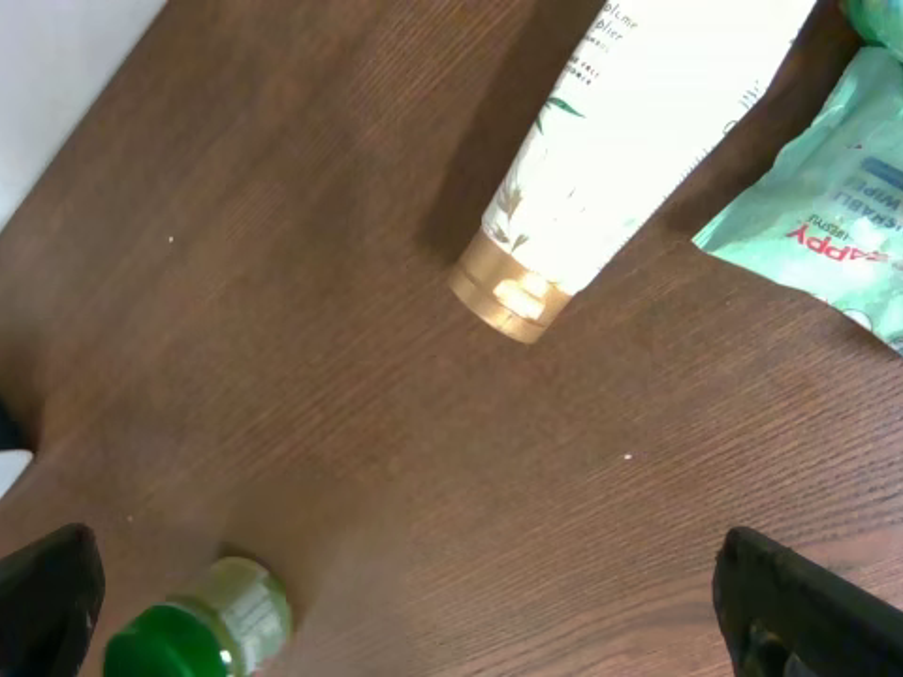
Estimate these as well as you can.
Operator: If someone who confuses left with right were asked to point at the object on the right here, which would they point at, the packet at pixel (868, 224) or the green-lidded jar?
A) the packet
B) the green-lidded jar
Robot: B)
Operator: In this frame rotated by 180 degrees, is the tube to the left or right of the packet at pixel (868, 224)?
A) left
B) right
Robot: B)
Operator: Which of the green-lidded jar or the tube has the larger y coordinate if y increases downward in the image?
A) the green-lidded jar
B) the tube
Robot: A)
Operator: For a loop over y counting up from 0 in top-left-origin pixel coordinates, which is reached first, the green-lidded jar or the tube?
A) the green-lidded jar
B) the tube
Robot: B)
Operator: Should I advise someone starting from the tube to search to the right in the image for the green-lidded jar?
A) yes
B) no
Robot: B)
